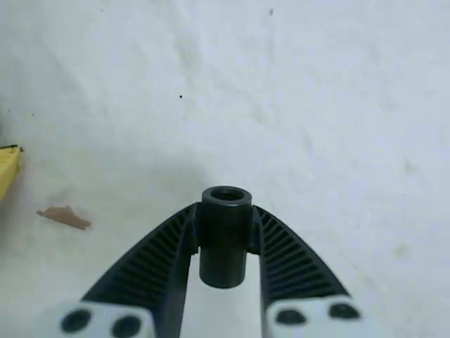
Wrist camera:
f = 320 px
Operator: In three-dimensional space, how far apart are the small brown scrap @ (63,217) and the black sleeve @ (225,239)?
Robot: 89 millimetres
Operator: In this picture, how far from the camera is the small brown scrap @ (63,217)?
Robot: 158 millimetres
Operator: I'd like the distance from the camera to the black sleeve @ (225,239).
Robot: 121 millimetres
